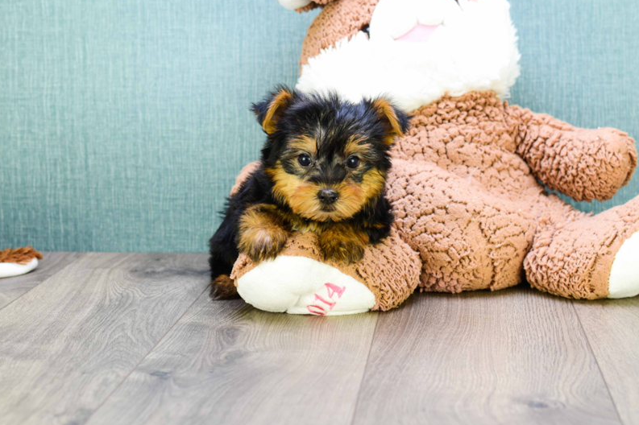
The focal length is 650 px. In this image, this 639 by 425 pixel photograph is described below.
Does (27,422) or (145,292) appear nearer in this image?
(27,422)

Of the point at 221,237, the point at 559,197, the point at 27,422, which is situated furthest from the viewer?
the point at 559,197

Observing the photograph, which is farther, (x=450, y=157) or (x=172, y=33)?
(x=172, y=33)

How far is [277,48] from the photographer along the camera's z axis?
113 inches

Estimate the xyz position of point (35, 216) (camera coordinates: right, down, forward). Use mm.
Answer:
(-1337, 21, 3023)

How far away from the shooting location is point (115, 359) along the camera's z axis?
1685 mm

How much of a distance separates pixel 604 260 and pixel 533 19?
120 cm

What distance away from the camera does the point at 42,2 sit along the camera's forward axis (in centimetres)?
289

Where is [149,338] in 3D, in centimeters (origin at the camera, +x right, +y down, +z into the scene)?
(-49, 36, 185)

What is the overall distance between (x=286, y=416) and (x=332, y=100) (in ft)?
3.15

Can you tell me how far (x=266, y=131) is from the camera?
76.4 inches

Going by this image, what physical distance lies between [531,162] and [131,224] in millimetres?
1789

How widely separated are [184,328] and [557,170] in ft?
4.84

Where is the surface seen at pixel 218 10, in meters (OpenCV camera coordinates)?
(-0.45, -0.90, 2.85)

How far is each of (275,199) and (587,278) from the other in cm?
106

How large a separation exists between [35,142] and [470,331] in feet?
7.12

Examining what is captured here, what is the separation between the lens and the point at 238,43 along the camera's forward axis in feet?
9.43

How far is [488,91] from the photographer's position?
7.87 feet

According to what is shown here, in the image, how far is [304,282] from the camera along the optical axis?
6.38 feet

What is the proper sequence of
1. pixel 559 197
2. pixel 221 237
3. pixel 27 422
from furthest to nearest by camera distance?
pixel 559 197 > pixel 221 237 > pixel 27 422

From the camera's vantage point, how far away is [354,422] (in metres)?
1.32

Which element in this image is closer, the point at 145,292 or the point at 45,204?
the point at 145,292

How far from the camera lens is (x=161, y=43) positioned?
2.88m
